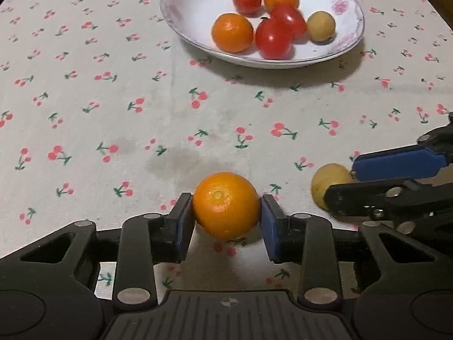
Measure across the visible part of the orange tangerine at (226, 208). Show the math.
Actual size ≈ 3.2 cm
Edge pixels: (226, 172), (226, 241)
Apparent size = 241 − 172 = 69 px
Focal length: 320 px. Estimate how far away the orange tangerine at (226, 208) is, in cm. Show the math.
Distance = focal length × actual size ÷ apparent size = 320 × 3.2 ÷ 69 = 14.8 cm
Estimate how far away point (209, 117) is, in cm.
22.7
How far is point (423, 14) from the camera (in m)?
0.338
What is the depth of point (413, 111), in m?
0.243
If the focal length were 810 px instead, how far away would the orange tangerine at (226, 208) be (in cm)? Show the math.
Distance = focal length × actual size ÷ apparent size = 810 × 3.2 ÷ 69 = 37.6 cm
